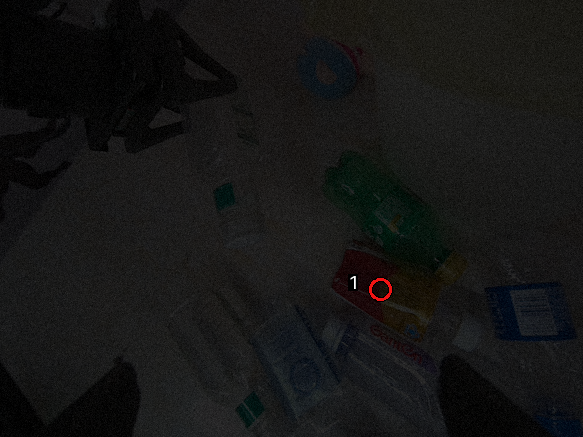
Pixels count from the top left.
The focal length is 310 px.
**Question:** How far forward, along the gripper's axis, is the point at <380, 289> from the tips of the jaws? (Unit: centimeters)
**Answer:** 15.5 cm

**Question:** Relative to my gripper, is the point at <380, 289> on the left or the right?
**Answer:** right

